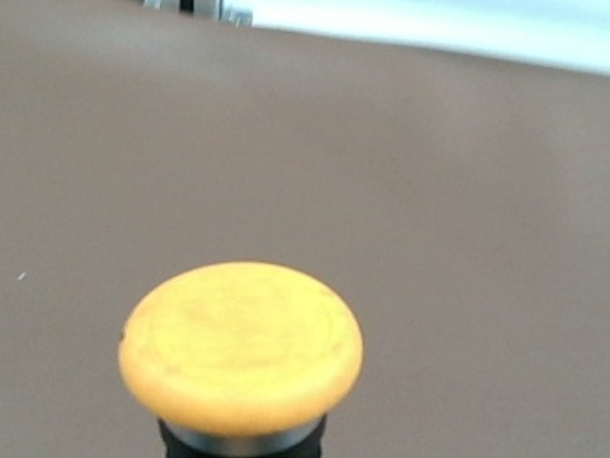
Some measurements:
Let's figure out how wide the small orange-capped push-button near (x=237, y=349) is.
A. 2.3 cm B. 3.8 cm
B. 3.8 cm
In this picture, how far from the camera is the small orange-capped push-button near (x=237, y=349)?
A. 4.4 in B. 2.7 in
A. 4.4 in
